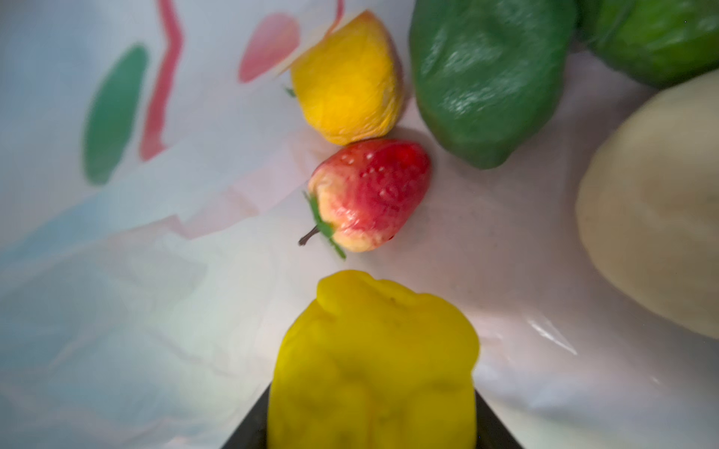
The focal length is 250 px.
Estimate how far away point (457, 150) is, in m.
0.12
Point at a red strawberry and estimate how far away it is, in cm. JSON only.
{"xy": [370, 195], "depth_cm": 13.2}
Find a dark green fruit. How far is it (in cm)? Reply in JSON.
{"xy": [486, 78], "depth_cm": 9.4}
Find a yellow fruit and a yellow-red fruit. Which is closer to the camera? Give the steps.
Yellow fruit: pixel (373, 361), depth ~ 6.7 cm
Yellow-red fruit: pixel (346, 81), depth ~ 12.2 cm
Comparison: 6.7 < 12.2
Closer: yellow fruit
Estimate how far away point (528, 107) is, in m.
0.09
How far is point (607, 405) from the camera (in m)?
0.12
